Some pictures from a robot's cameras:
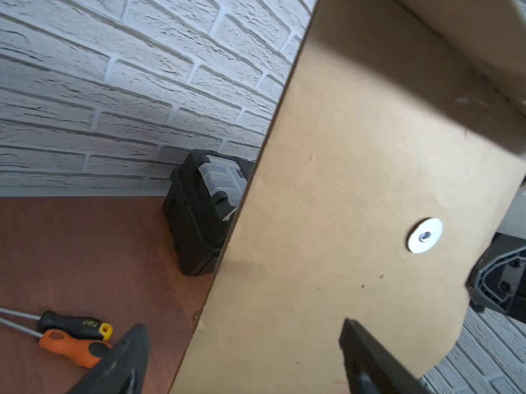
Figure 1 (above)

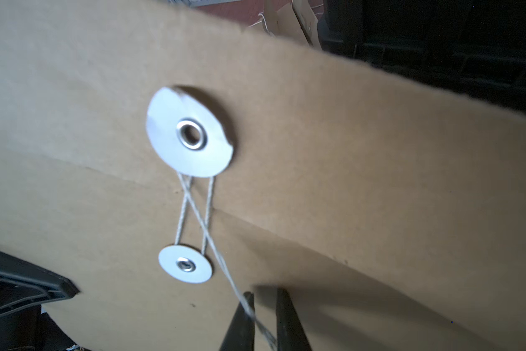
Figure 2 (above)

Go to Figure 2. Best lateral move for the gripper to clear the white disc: right.
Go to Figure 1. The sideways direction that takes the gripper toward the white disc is right.
